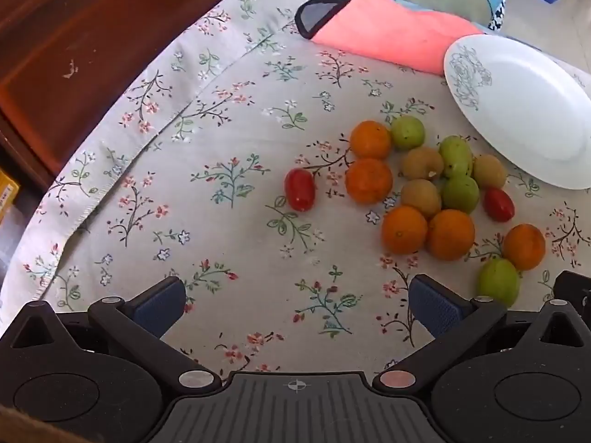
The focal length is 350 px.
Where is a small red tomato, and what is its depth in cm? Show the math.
Position in the image: (298, 180)
Edges: (299, 168), (299, 211)
Apparent size = 211 − 168 = 43 px
True size ≈ 2.9 cm
Distance = focal length × true size / apparent size = 350 × 2.9 / 43 = 23.6 cm
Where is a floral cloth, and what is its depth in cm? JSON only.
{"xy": [173, 186], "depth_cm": 25.1}
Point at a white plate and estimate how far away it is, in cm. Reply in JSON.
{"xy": [516, 97], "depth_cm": 29.0}
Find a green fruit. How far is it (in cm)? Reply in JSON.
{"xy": [498, 280], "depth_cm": 18.1}
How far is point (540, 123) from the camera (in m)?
0.274
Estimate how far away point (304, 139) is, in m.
0.267
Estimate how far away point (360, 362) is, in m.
0.182
